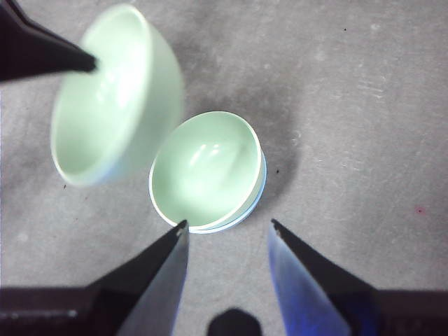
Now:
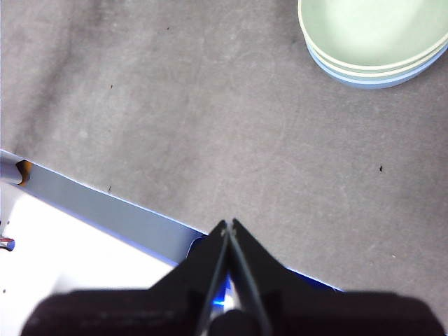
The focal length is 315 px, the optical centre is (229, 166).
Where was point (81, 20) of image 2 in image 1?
[42, 112]
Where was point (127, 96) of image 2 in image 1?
[81, 200]
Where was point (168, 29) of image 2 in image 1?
hidden
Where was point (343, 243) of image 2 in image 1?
out of view
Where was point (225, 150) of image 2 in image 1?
hidden
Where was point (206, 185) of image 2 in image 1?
hidden
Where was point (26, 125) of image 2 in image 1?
out of view
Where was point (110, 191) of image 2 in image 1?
hidden
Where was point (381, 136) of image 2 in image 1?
hidden
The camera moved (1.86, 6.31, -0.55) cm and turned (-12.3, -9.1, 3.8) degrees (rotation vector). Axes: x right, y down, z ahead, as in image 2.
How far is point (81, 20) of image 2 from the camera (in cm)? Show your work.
Match in image 1: (42, 112)
Lens distortion: small
With the camera's turn undone = (42, 112) rotated by (12.3, 9.1, -3.8) degrees = (91, 57)
Shift in y = 57 - 20 = 37 px
Pixels from centre = 57 - 166 = -109 px
Depth = (focal length * move down - pixels from centre * move ahead) / shift = (315 * 6.31 - (-109) * (-0.55)) / 37 = (1987.65 - 59.95) / 37 = 1927.7 / 37 = 52.1 cm
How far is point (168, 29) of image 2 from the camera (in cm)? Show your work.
Match in image 1: hidden, so can't triangulate
Depth ≈ 46.0 cm
